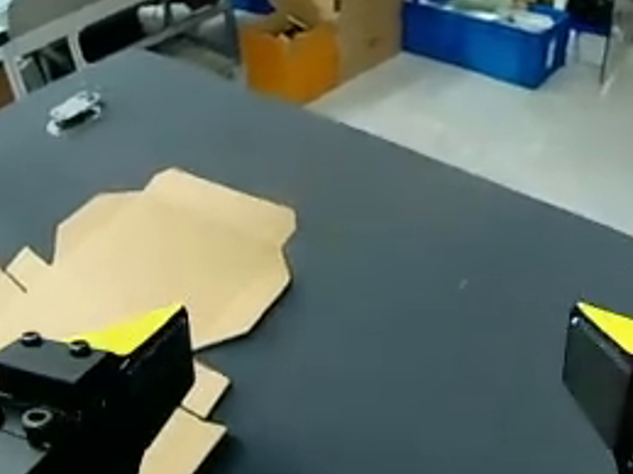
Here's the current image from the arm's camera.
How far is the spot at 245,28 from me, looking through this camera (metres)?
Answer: 2.106
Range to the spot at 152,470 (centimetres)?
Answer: 31.7
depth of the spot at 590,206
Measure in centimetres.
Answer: 148.6
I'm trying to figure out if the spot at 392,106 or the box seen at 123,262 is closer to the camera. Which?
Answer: box seen at 123,262
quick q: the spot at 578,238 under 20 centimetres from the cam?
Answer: No.
